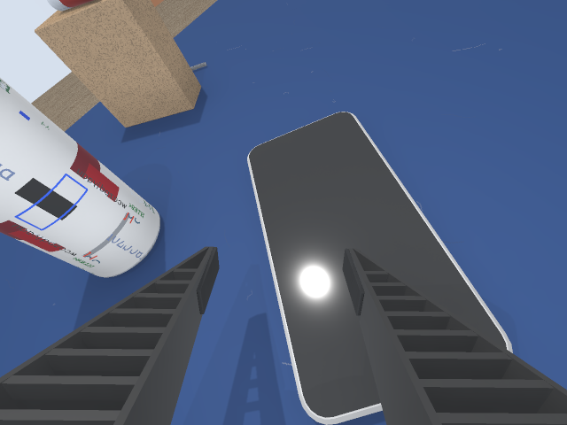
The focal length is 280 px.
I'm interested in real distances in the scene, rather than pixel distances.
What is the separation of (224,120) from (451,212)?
7.03 inches

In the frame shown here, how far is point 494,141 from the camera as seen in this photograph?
5.67 inches

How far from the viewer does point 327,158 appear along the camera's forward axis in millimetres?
161

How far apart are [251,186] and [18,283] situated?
17.8 cm

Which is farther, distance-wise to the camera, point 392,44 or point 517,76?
point 392,44

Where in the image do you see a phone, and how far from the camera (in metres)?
[307, 236], 0.136 metres

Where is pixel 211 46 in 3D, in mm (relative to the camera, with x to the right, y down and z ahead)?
(-84, -194, 327)

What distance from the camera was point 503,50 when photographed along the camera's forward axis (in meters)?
0.179

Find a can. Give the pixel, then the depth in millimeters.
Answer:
(66, 196), 126 millimeters

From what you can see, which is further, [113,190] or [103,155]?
[103,155]

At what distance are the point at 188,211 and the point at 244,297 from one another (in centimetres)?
7.7

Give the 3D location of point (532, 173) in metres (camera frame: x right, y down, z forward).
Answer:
(0.115, -0.018, 0.129)

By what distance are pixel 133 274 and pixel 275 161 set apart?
109mm

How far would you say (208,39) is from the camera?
0.342 meters

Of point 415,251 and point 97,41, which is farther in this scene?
point 97,41

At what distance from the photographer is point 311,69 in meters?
0.234

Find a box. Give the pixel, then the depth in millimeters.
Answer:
[123, 58], 221 millimeters

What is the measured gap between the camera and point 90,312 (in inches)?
6.38

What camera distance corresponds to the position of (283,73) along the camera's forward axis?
245 millimetres

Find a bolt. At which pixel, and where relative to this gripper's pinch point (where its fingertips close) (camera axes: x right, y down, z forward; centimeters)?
[198,65], offset (-8.9, -17.4, 18.5)

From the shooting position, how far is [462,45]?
0.193 m
